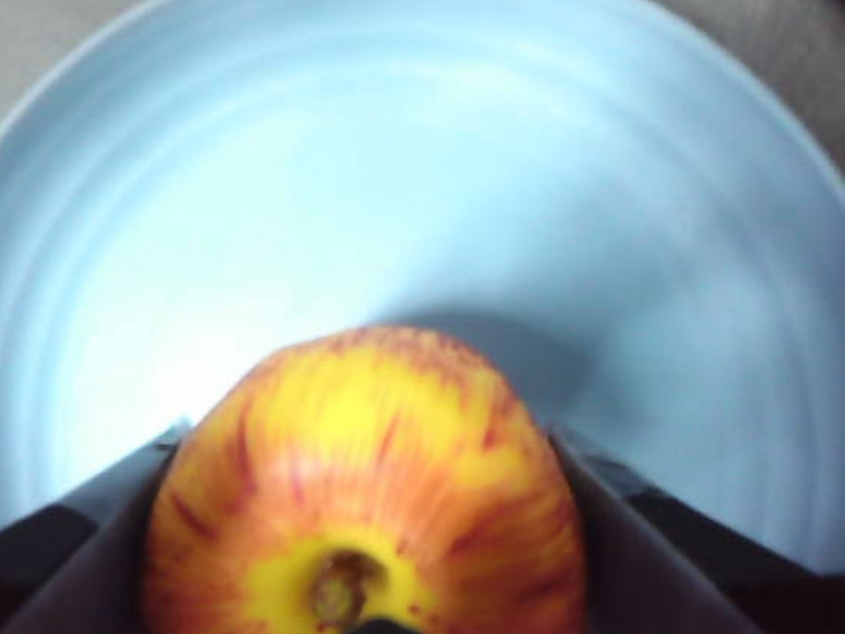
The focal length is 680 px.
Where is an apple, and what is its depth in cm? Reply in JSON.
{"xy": [373, 479], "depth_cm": 8.2}
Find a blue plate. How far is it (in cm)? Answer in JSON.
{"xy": [477, 144], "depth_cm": 14.7}
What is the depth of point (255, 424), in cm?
8.8
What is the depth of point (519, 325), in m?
0.14
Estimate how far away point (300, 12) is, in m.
0.14
